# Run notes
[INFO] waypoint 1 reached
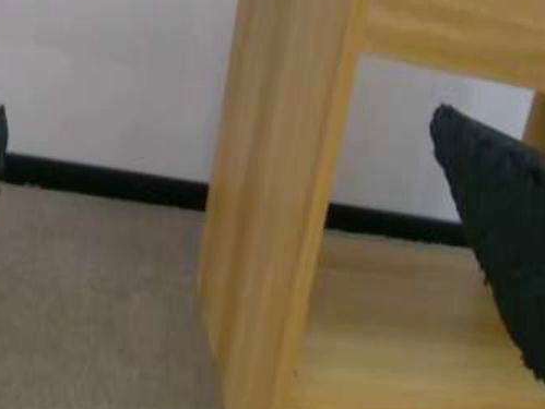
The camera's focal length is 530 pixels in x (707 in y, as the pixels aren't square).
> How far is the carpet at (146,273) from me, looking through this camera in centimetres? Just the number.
92.4
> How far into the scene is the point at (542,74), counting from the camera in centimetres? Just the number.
54.3
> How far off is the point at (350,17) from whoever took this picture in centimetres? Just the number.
47.0
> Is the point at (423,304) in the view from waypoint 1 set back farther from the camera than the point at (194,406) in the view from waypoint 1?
yep
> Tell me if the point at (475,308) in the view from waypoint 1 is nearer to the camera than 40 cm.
nope
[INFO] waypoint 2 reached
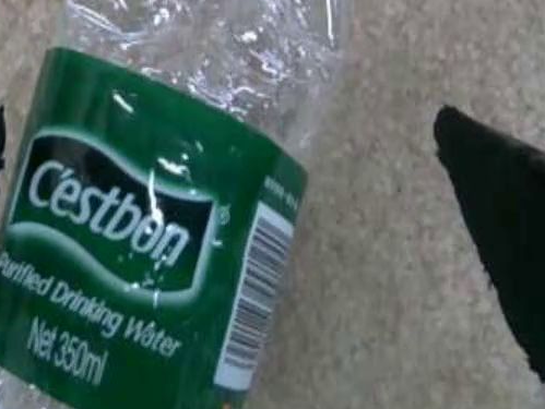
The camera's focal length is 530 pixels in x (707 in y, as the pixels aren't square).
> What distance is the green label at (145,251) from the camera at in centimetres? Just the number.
11.4
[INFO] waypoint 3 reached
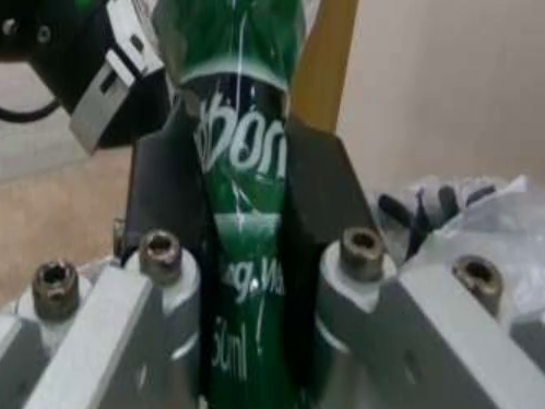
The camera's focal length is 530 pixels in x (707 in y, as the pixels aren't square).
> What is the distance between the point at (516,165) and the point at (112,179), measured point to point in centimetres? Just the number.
84.3
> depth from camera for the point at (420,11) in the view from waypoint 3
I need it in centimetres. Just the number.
108.3
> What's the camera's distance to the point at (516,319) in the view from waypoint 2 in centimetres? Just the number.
11.0
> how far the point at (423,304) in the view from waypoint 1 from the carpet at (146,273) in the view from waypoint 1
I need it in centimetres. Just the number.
44.8
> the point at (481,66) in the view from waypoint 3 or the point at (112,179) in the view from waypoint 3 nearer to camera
point at (481,66) in the view from waypoint 3
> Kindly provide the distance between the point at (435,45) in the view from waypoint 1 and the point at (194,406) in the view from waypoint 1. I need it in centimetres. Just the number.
44.8
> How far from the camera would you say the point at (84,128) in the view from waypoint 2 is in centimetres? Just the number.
11.3
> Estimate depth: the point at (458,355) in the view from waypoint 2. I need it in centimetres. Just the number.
16.8
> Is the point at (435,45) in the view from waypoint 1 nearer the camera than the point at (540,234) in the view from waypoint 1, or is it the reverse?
point at (540,234) in the view from waypoint 1
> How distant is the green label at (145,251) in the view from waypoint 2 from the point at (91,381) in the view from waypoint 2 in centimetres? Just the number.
2.4
